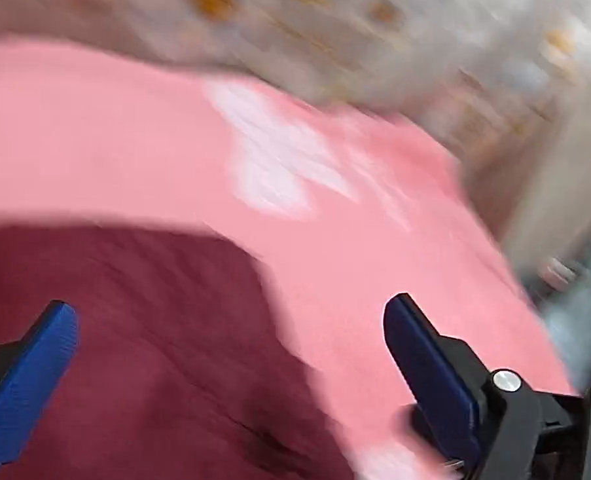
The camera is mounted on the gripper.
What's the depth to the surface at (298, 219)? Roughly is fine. 55 cm
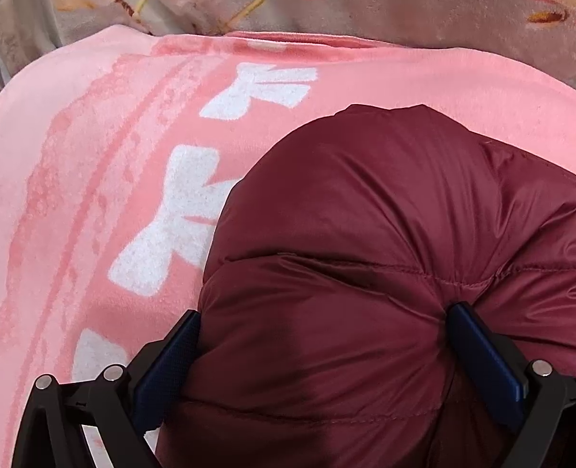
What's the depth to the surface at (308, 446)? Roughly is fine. 7 cm
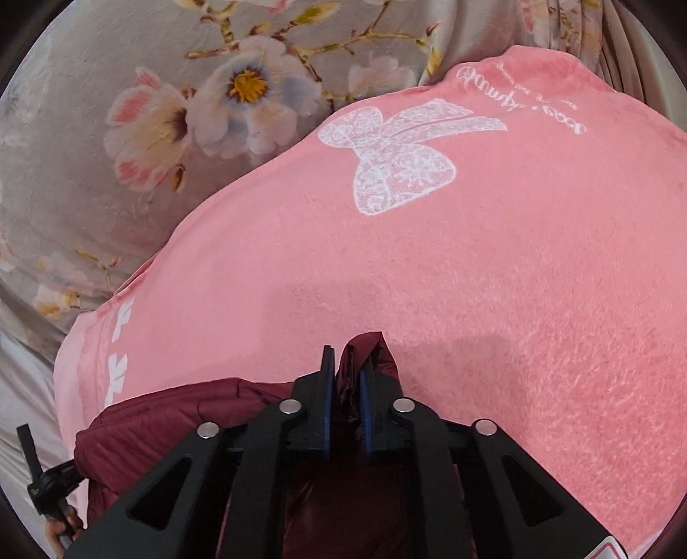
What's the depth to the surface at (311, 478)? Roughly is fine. 12 cm
